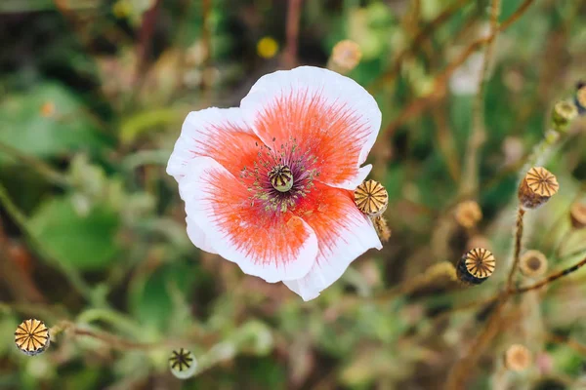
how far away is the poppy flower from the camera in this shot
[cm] 27.2 cm
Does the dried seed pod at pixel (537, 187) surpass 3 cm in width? no
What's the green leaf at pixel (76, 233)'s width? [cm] 3.0 cm
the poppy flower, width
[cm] 6.4 cm
